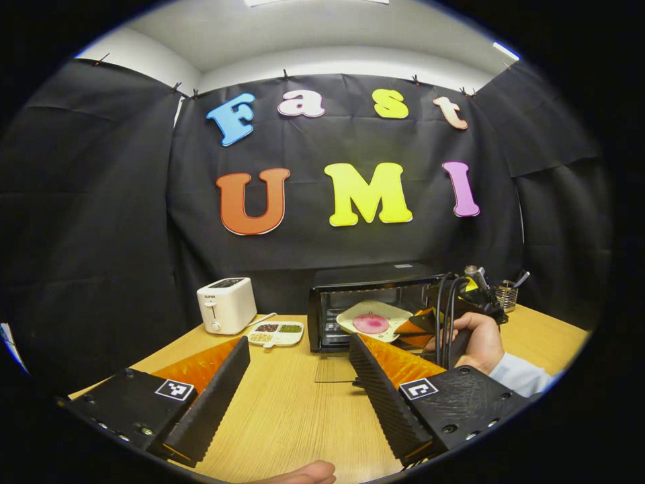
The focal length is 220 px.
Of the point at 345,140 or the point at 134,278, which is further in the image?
the point at 345,140

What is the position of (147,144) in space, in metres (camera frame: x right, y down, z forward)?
(-0.695, -0.462, 0.563)

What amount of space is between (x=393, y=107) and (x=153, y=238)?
128.5 centimetres

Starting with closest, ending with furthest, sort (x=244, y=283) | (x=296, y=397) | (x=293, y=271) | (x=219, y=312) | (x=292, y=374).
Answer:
(x=296, y=397), (x=292, y=374), (x=219, y=312), (x=244, y=283), (x=293, y=271)

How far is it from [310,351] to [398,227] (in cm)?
59.2

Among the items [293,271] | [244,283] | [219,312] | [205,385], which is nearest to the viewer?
[205,385]

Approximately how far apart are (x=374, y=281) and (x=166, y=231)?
79.1 centimetres

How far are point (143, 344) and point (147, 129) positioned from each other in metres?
1.00

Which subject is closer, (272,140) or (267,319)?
(267,319)

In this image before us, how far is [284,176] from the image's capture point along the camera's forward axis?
814 mm

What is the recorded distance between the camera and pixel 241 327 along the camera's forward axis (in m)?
0.55

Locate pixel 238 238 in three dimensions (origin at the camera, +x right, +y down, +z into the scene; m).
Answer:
(-0.323, -0.014, 0.785)

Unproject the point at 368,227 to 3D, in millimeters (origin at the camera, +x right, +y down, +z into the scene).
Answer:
(176, -62, 802)

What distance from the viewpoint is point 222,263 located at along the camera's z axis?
0.78m

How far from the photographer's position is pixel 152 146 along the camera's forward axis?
590mm

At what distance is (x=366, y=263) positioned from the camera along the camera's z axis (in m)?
0.79

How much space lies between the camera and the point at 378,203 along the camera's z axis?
812mm

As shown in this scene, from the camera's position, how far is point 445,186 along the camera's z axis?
795 millimetres

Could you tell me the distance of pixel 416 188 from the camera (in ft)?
2.68

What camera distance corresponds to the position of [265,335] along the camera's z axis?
1.718ft

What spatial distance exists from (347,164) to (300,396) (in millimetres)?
872

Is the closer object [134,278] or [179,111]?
[134,278]

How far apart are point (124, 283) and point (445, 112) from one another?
1.70 m
